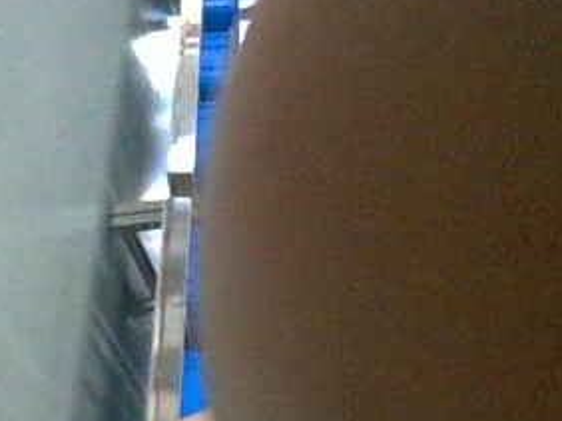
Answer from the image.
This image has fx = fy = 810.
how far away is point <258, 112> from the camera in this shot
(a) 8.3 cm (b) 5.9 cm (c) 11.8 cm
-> b
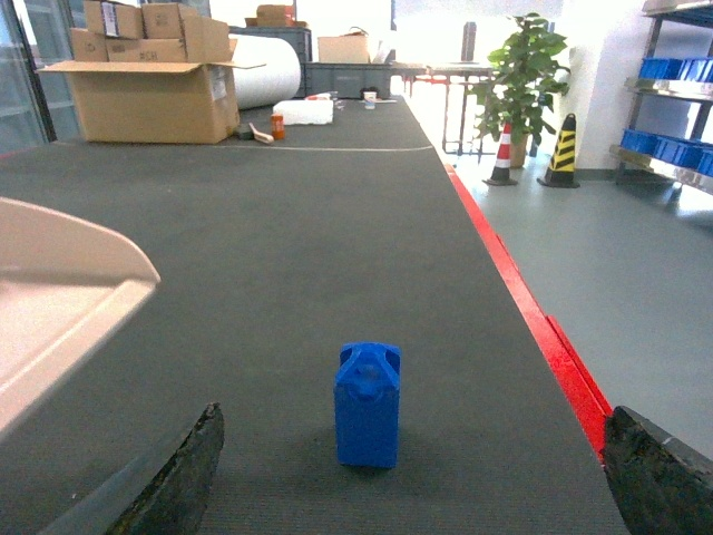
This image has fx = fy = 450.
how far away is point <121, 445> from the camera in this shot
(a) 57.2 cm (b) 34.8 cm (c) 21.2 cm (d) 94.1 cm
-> b
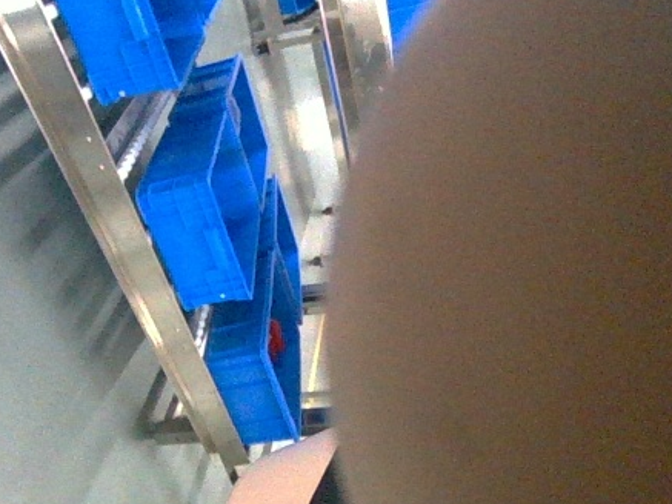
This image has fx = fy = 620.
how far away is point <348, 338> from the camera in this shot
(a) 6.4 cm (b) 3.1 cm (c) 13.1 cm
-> a
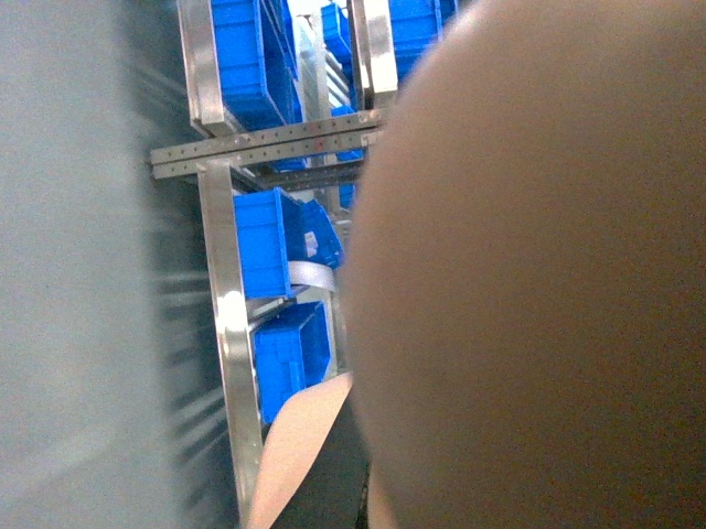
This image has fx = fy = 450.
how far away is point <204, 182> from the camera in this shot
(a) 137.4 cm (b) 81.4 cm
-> a
